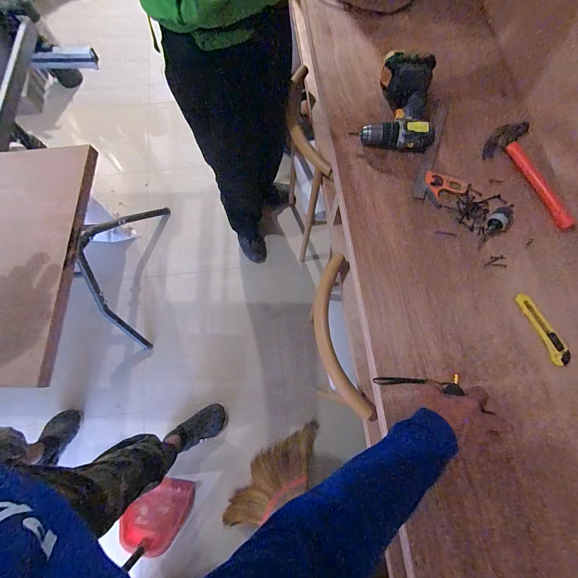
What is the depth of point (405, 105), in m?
0.673
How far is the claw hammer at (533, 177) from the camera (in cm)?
67.6
